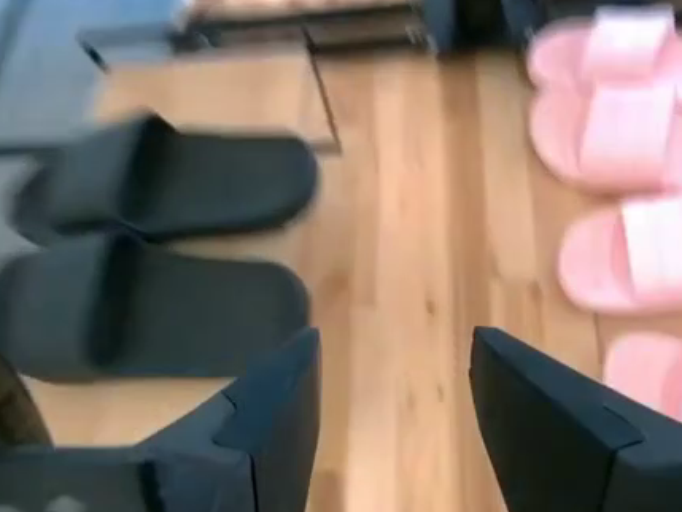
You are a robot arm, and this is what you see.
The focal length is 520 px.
<question>In this picture, how far from the camera is pixel x=534, y=7? [cm] A rough figure will do. Spell it out.</question>
<answer>Fifty-nine centimetres.</answer>
<question>For this photo, is pixel x=614, y=37 or pixel x=495, y=508 closer to the camera?</question>
<answer>Pixel x=495, y=508.</answer>
<question>the depth at pixel x=294, y=73? [cm] A rough figure will do. Spell it out.</question>
<answer>Forty-four centimetres.</answer>
<question>How far from the camera would you say pixel x=65, y=186 is? [cm] A rough figure will do. Spell it out.</question>
<answer>Thirty-seven centimetres.</answer>
<question>Can you tell how far pixel x=630, y=99 is from the camera? [cm] A rough figure will do. Spell it out.</question>
<answer>Forty-eight centimetres.</answer>
<question>Along the viewing direction, how far away is pixel x=439, y=391? [cm] A rough figure will do. Spell it out.</question>
<answer>Forty-six centimetres.</answer>
